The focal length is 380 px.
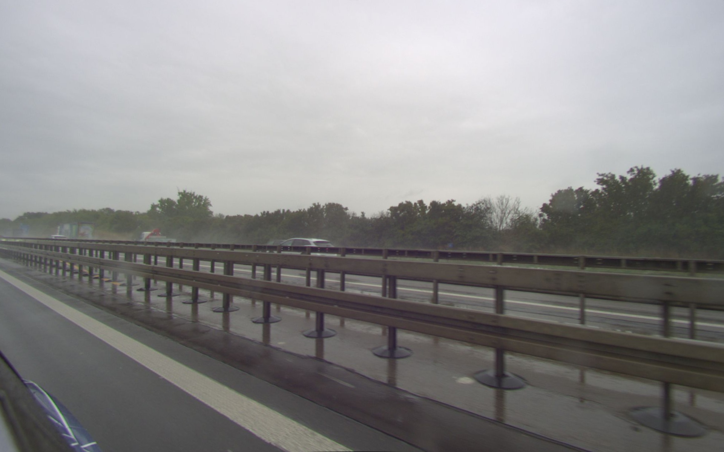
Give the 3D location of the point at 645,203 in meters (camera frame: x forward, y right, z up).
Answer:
(23.81, 18.30, 1.27)

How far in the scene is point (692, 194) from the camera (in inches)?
858

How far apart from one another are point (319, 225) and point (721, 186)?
110 ft

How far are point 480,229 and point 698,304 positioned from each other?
27.4m

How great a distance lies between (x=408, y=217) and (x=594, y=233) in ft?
45.6

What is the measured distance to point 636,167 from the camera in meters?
24.7

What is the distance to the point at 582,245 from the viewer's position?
81.3 feet

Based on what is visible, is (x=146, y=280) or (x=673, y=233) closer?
(x=146, y=280)

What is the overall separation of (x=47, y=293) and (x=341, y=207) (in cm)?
3507

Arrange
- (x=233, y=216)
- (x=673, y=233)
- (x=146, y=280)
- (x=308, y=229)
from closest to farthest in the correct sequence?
(x=146, y=280) < (x=673, y=233) < (x=308, y=229) < (x=233, y=216)

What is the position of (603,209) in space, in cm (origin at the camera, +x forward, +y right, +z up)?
(2519, 1657, 99)

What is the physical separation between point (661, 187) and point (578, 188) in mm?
4919

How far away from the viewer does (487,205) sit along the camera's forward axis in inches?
1212

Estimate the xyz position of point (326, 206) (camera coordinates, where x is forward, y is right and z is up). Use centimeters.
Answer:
(4410, -354, 211)

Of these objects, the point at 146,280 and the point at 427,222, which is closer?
the point at 146,280

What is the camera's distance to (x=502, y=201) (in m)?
29.4

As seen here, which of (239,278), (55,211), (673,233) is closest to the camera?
(55,211)

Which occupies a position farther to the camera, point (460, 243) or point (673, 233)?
point (460, 243)

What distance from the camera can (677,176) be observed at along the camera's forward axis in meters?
22.8

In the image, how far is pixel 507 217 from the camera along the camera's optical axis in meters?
29.5

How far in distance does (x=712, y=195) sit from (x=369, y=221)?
82.2 feet

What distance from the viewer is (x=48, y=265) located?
17.5 metres

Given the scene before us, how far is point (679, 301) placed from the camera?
2626mm
